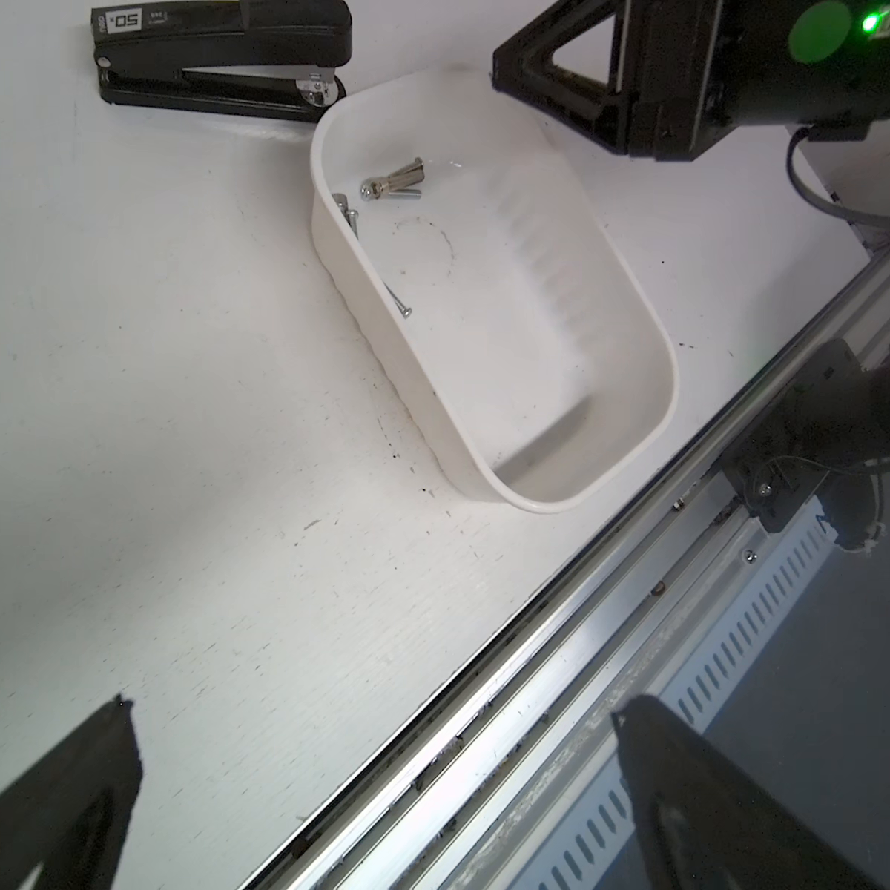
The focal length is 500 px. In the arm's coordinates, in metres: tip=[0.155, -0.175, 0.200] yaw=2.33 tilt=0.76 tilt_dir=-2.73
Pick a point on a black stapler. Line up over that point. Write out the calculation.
Black stapler: pixel (276, 44)
Going straight down, the gripper lands at: (275, 621)
Error right in the image ≈ -0.020 m
Error up in the image ≈ 0.310 m
Image right, in the arm's axes = (cos(yaw), sin(yaw)) = (cos(2.33), sin(2.33)) = (-0.688, 0.725)
Image up, in the arm's axes = (-sin(yaw), cos(yaw)) = (-0.725, -0.688)
Move = error right * image right + error up * image up = -0.020 * (-0.688, 0.725) + 0.310 * (-0.725, -0.688) = (-0.211, -0.228) m
Goal = tip + move = (0.155, -0.175) + (-0.211, -0.228) = (-0.056, -0.403) m
Length of the move = sqrt((-0.211)^2 + (-0.228)^2) = 0.311 m
Already lined up (within 0.02 m)? 0.311 >= 0.02, so no
